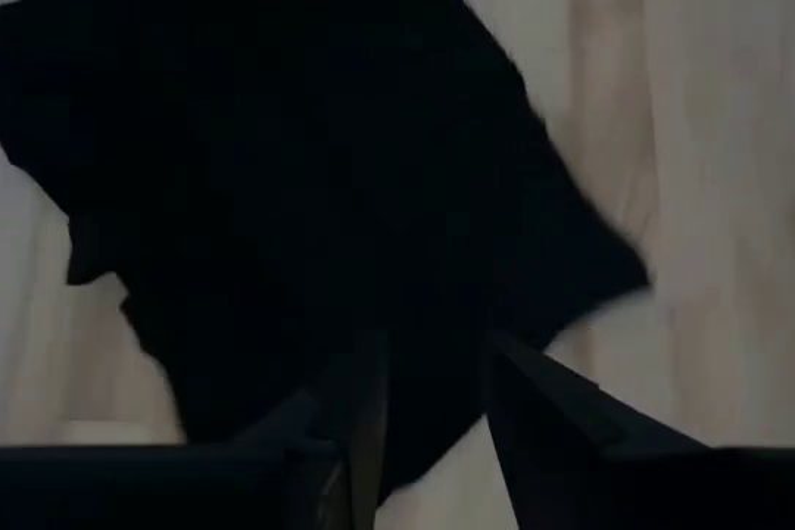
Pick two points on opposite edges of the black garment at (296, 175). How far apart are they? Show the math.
Actual size ≈ 24.5 cm
Edges: (126, 285), (498, 46)
Size in pixels = √((498 - 126)² + (285 - 46)²) = 442 px
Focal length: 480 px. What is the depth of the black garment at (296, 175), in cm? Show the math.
Distance from the camera = focal length · actual size / size in pixels = 480 · 24.5 / 442 = 26.6 cm
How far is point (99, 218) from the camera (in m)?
0.246
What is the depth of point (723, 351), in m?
0.262
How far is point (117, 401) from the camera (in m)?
0.232
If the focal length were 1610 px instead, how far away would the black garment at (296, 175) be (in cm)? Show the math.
Distance from the camera = focal length · actual size / size in pixels = 1610 · 24.5 / 442 = 89.2 cm
